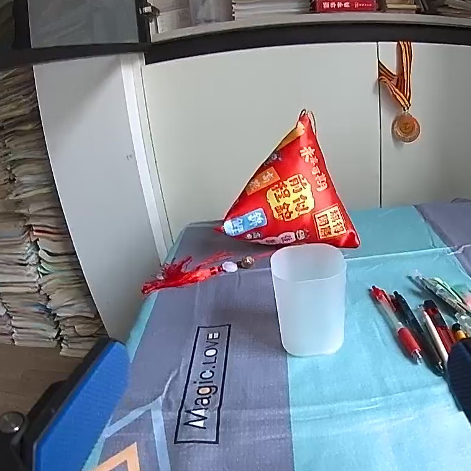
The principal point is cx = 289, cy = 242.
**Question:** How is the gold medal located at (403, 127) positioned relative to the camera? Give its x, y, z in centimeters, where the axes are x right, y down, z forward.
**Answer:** (24.9, -23.6, 81.5)

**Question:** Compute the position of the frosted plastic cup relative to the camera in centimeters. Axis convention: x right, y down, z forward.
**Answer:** (1.8, 5.4, 33.8)

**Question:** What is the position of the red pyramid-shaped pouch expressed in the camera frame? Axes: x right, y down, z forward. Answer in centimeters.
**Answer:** (-0.5, -3.9, 52.1)

